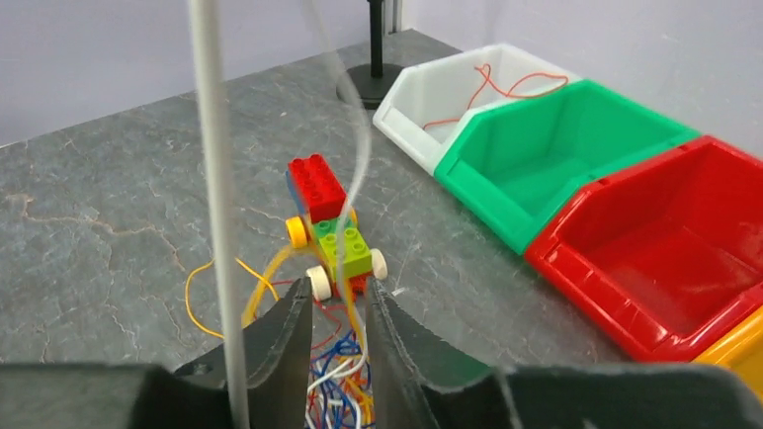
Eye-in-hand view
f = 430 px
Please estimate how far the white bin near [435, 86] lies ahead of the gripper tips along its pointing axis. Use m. Around 0.361 metres to go.
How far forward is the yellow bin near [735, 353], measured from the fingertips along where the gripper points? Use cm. 1.8 centimetres from the fingertips.
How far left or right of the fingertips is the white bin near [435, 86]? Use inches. Looks like 4.3 inches to the right.
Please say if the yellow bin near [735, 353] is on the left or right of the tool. Hmm, right.
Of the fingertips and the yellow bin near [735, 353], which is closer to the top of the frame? The fingertips are closer to the top edge than the yellow bin near [735, 353].
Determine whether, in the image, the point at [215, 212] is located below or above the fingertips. The point at [215, 212] appears above the fingertips in the image.
